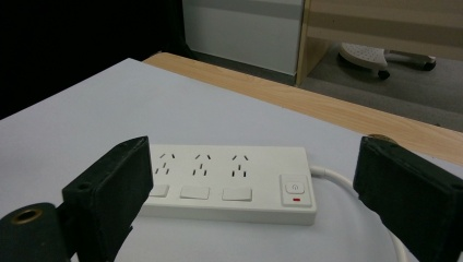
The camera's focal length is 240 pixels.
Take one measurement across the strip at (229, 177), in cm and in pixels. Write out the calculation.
Physical size ≈ 8.6 cm
Edge pixels: (227, 219), (231, 146)
Apparent size = √((231 - 227)² + (219 - 146)²) = 73 px
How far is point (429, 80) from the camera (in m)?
1.505
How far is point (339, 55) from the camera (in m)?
1.845
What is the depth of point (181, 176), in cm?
26.3
